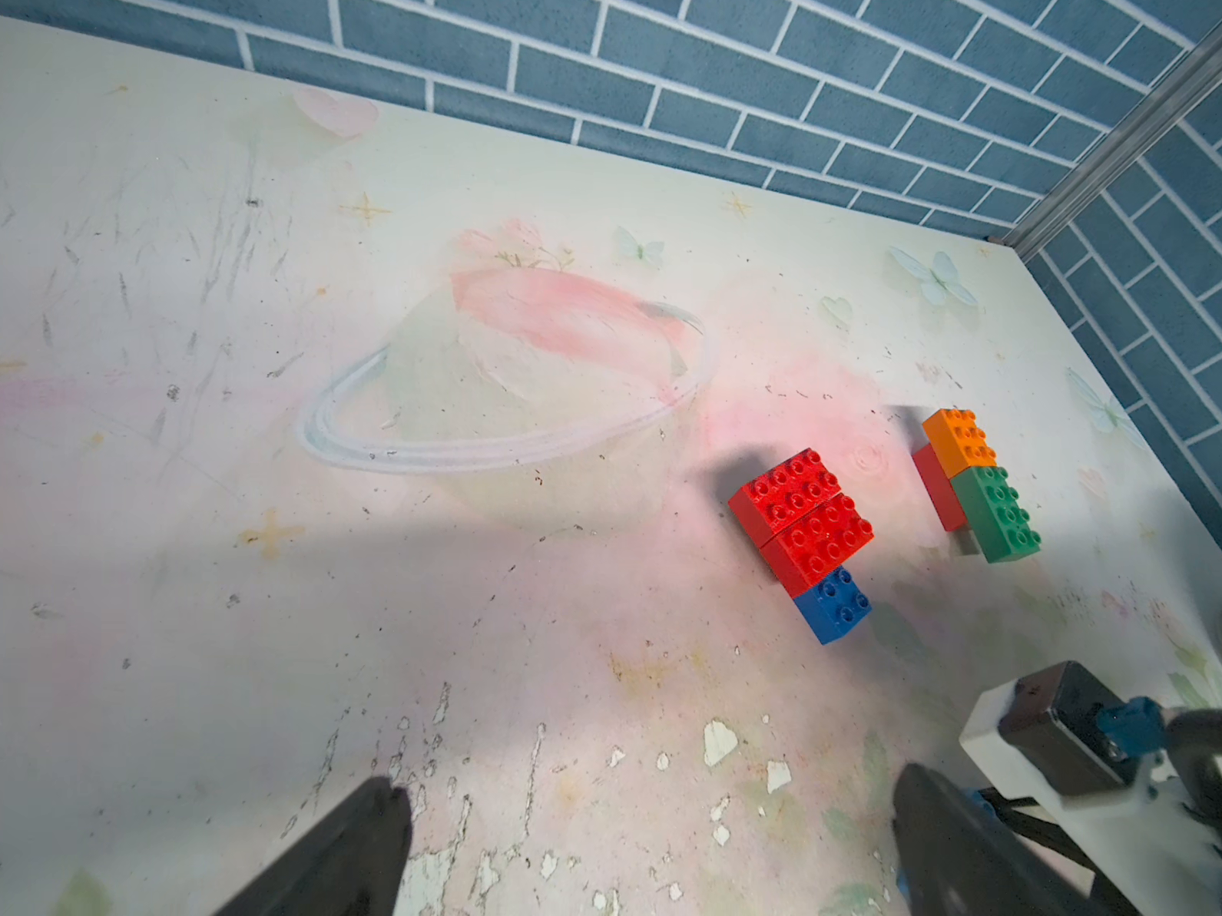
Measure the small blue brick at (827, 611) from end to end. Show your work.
Physical size ~ 3.4 cm
Edges: (809, 624), (859, 589)
Size in pixels = sqrt((859 - 809)**2 + (624 - 589)**2) = 61 px
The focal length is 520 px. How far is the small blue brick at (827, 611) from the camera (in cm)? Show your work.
Depth = focal length * physical size / size in pixels = 520 * 3.4 / 61 = 29.0 cm
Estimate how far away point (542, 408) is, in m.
0.309
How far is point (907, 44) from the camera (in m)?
0.462
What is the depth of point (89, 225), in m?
0.265
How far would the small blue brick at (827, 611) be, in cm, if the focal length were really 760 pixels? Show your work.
Depth = focal length * physical size / size in pixels = 760 * 3.4 / 61 = 42.4 cm
